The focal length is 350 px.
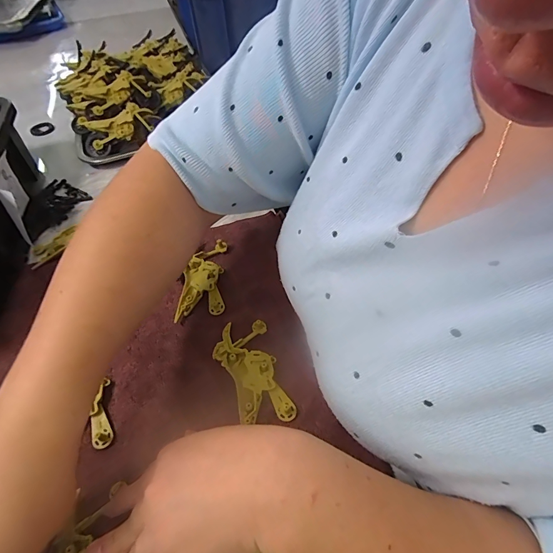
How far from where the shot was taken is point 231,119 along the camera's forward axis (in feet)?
0.825

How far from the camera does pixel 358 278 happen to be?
225 millimetres

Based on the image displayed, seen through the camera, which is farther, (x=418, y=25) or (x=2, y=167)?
(x=2, y=167)

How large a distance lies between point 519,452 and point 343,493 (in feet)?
0.277

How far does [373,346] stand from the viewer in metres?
0.215

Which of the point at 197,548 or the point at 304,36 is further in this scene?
the point at 304,36

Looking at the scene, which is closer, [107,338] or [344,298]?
[107,338]

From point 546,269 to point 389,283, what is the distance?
7.6cm

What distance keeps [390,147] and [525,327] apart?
118 mm

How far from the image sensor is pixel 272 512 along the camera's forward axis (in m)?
0.173

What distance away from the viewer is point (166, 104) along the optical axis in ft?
1.984

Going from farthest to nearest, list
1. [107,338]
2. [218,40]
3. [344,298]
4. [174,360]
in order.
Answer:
[218,40] > [174,360] > [344,298] > [107,338]

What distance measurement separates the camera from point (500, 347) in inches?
6.18

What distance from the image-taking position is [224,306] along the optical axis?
37.0 centimetres

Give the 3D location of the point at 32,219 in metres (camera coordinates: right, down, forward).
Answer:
(-0.332, -0.078, 0.480)

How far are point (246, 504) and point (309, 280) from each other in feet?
0.493

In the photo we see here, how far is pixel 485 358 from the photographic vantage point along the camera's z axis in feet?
0.532

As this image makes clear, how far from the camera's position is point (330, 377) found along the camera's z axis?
0.250 meters

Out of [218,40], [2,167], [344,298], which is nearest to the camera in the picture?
[344,298]

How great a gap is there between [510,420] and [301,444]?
0.329 ft

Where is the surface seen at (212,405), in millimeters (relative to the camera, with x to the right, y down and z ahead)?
(-56, 113, 309)

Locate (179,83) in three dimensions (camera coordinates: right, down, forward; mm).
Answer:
(-168, -335, 611)

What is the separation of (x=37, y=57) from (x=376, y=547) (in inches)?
48.91
